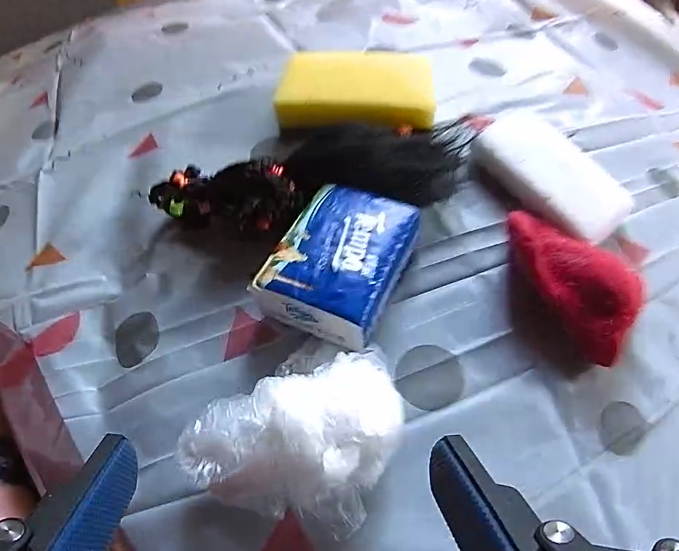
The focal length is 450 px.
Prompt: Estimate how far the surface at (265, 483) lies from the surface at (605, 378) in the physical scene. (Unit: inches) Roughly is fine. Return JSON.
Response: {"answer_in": 6}

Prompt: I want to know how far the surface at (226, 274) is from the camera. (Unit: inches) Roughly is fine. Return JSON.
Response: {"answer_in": 9}

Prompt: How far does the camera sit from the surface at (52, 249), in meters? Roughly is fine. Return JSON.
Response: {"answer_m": 0.25}

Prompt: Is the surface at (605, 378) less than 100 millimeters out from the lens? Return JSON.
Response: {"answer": false}

